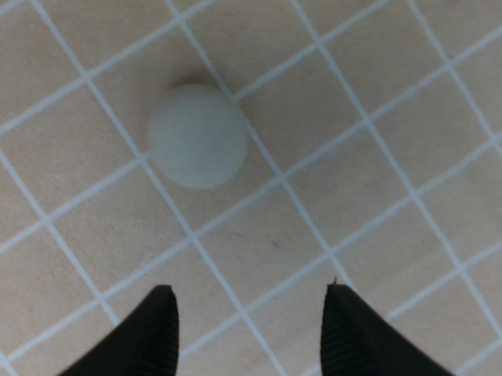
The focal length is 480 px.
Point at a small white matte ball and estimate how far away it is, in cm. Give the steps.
Pixel: (198, 124)
Edges: (159, 104), (236, 171)
Apparent size = √((236 − 159)² + (171 − 104)²) = 102 px
True size ≈ 4.4 cm
Distance from the camera = focal length × true size ÷ apparent size = 480 × 4.4 ÷ 102 = 20.7 cm
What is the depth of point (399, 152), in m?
0.223
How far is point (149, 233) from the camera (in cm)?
21.0
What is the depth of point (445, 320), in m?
0.226
